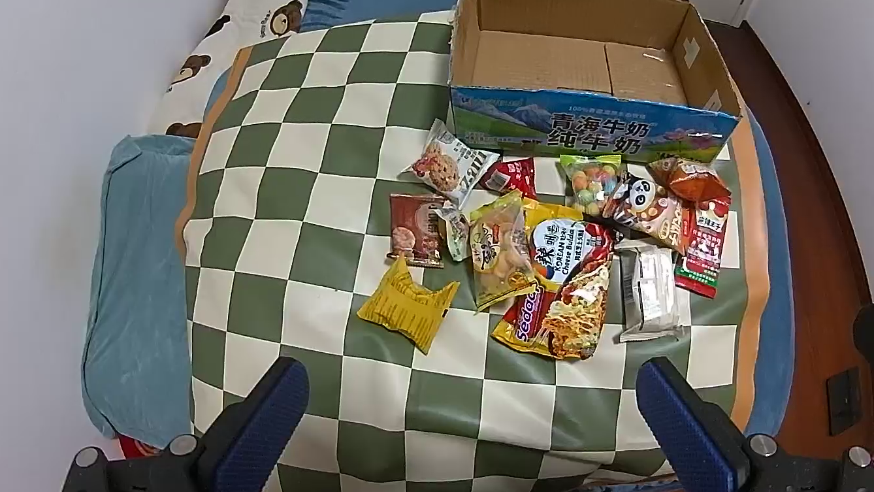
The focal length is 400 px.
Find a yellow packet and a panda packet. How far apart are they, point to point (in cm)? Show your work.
Yellow packet: pixel (406, 306), depth ≈ 41.0 cm
Panda packet: pixel (648, 208), depth ≈ 43.2 cm
Offset in the image plane ≈ 29.1 cm
Depth offset = 43.2 - 41.0 = 2.2 cm
Distance = √(offset in the image plane² + depth offset²) = √(29.1² + 2.2²) = 29.2 cm
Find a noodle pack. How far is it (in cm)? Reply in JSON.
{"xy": [563, 286], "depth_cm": 41.5}
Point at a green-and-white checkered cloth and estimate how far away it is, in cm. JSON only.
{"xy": [298, 165], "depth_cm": 46.7}
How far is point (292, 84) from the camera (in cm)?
52.3
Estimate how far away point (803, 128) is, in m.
1.443
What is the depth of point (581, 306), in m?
0.406
